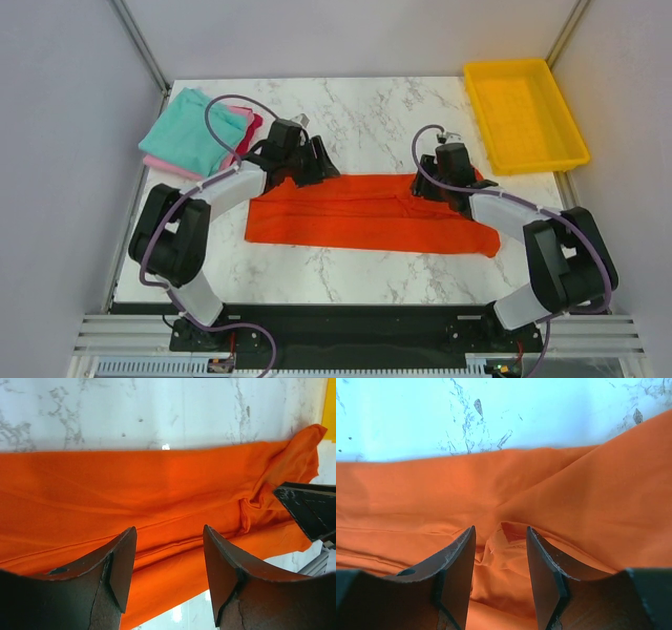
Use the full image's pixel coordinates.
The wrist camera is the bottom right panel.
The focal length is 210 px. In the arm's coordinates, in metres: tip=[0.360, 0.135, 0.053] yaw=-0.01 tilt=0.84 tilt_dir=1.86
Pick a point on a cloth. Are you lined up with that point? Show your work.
Cloth: at (506, 541)
Spot straight below the gripper: (507, 528)
Error right in the image ≈ 0.002 m
Error up in the image ≈ -0.009 m
Image right, in the arm's axes = (cos(yaw), sin(yaw)) = (cos(-0.01), sin(-0.01)) = (1.000, -0.010)
Image up, in the arm's axes = (-sin(yaw), cos(yaw)) = (0.010, 1.000)
Move = error right × image right + error up × image up = 0.002 × (1.000, -0.010) + (-0.009) × (0.010, 1.000) = (0.002, -0.009) m
Target = tip + move = (0.360, 0.135) + (0.002, -0.009) = (0.362, 0.126) m
Length of the move = √(0.002² + (-0.009)²) = 0.009 m
Lined up (within 0.02 m)? 0.009 < 0.02, so yes
